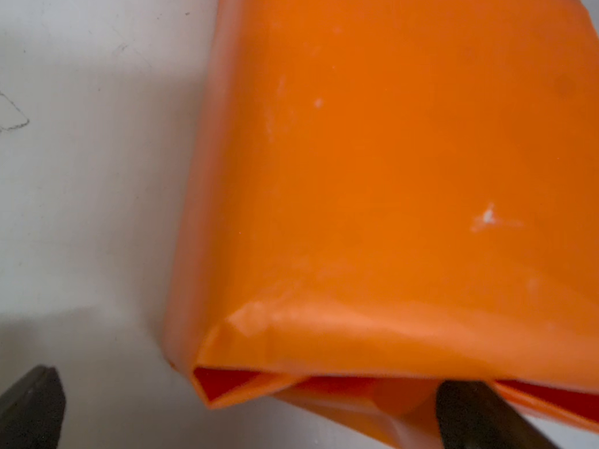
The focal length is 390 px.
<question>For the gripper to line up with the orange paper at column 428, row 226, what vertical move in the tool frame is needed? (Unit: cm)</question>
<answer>Up: 3.3 cm</answer>
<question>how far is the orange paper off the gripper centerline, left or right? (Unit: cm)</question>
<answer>Right: 4.4 cm</answer>
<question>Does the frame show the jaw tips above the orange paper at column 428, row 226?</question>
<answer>No</answer>
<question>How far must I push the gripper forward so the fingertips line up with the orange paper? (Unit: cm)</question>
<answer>1.7 cm</answer>
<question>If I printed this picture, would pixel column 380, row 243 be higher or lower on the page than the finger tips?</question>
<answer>Higher</answer>
